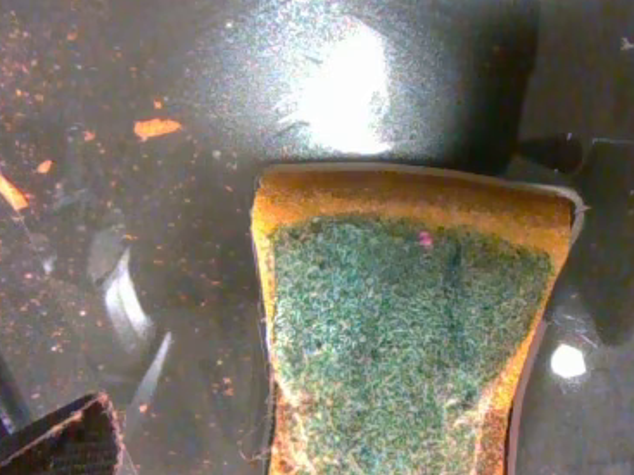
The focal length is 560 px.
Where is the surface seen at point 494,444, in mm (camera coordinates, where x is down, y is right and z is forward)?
(39, 33, 103)

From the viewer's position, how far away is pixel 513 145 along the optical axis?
0.102 meters

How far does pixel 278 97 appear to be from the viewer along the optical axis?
4.24 inches

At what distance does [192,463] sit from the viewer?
144 millimetres

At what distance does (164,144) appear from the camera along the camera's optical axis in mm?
115

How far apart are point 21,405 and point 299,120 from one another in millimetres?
99

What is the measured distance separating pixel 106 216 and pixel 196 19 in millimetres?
46

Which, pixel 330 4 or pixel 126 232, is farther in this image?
pixel 126 232

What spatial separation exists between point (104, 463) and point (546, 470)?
0.309 feet

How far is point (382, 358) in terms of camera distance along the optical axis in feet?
0.328

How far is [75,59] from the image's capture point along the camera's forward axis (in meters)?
0.113

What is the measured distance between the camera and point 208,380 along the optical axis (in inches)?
5.29

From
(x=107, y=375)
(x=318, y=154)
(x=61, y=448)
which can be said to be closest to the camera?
(x=61, y=448)

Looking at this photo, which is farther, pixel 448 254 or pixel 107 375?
pixel 107 375

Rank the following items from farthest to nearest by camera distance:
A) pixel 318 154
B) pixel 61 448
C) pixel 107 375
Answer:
1. pixel 107 375
2. pixel 318 154
3. pixel 61 448

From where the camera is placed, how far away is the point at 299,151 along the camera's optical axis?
0.111m

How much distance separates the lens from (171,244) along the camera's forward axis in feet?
0.404

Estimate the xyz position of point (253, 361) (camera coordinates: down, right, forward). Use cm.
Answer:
(2.8, -1.4, 13.0)

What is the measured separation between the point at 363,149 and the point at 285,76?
0.020 metres

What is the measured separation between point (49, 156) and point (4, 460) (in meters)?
0.066

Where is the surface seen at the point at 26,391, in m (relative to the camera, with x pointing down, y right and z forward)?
(0.037, -0.069, 0.144)

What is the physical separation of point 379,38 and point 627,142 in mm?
50
